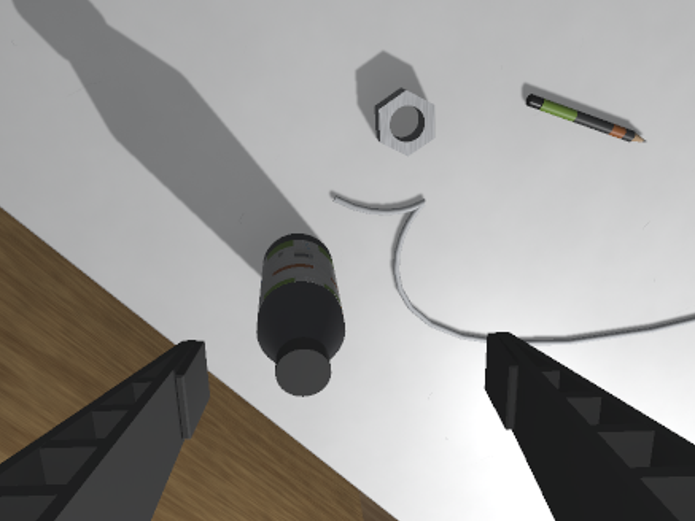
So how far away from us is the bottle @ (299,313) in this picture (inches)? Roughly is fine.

13

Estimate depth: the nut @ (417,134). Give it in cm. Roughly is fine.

40

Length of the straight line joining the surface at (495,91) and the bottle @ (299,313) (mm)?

219

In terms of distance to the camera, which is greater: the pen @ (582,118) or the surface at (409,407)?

surface at (409,407)

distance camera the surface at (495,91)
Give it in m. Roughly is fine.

0.41

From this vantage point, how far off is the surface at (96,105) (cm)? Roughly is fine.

39

